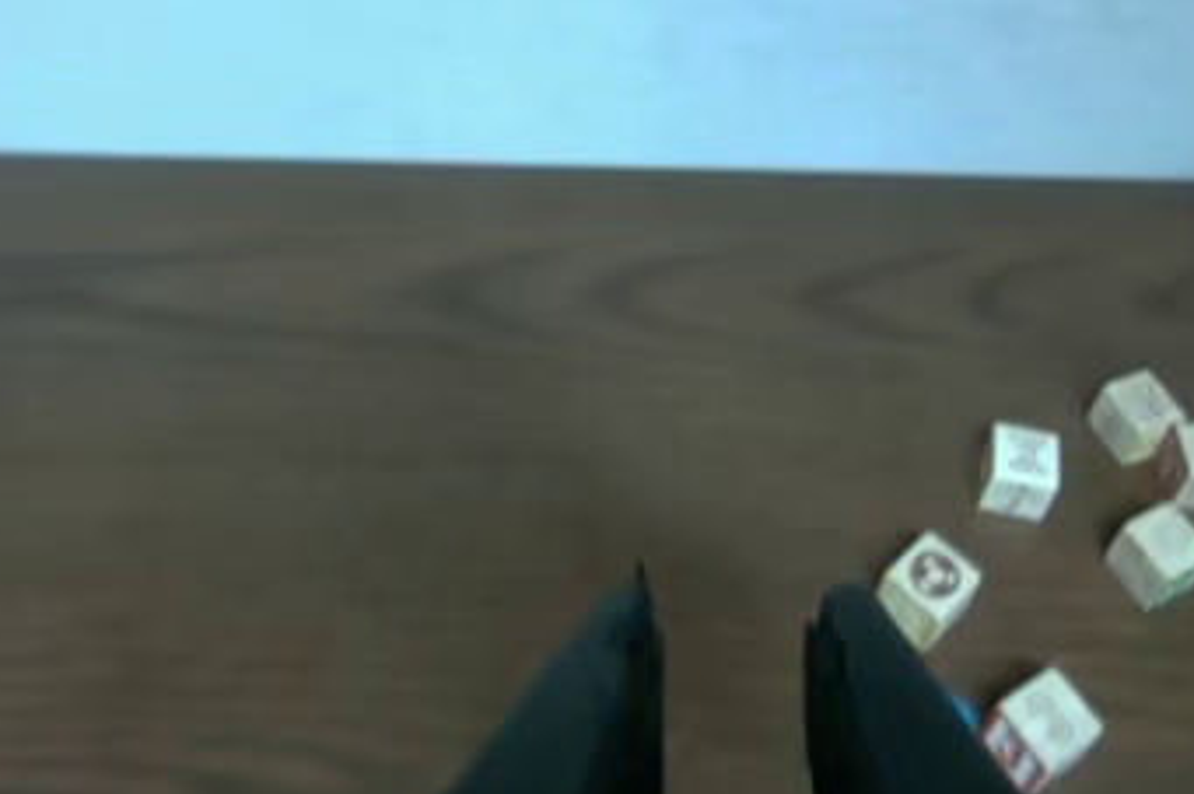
**Which half of the photo would you search to find the block @ column 1160, row 550, right or left?**
Right

**Starting from the centre of the picture, which direction leads away from the block @ column 1160, row 550, right or left?**
Left

